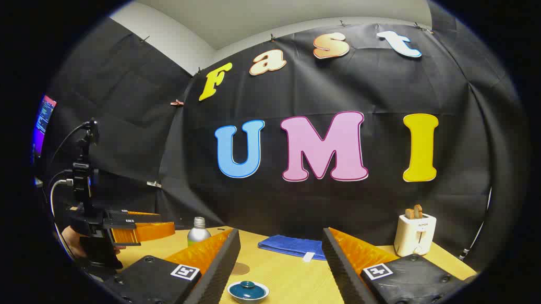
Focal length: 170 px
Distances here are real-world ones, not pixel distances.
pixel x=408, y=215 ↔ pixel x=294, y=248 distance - 47.0 cm
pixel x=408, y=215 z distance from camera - 39.8 cm
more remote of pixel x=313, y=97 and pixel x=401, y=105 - pixel x=313, y=97
